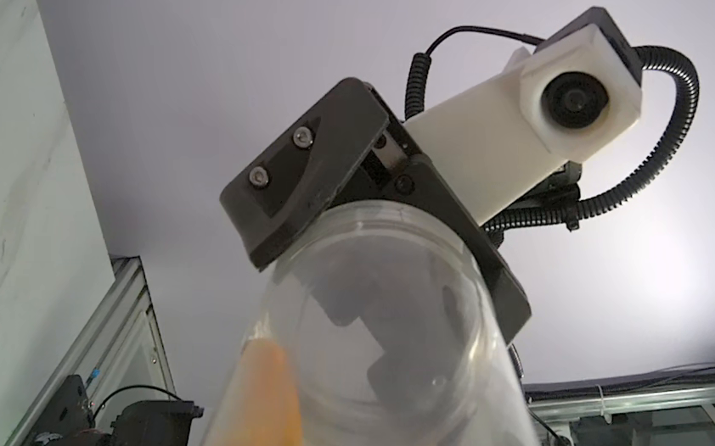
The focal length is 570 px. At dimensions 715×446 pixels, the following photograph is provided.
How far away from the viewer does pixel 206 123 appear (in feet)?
2.372

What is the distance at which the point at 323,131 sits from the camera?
186mm

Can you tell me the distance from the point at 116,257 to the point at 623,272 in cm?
71.3

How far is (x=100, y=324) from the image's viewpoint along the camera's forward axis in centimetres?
68.1

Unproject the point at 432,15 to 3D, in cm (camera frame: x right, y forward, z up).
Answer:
(9.0, 66.8, 23.2)

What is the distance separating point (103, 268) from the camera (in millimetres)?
703

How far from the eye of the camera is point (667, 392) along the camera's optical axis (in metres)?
0.879

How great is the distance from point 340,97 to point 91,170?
648 millimetres

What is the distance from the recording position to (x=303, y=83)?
70.3 centimetres

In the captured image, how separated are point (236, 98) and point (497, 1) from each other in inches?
13.16

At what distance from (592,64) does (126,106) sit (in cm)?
64.6

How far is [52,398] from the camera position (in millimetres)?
567

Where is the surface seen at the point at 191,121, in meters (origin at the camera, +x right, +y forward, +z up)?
(-0.208, 0.721, 0.121)

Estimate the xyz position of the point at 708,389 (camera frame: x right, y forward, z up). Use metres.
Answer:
(0.539, 0.877, -0.238)

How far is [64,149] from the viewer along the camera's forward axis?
2.078 feet

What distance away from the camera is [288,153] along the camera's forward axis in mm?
207
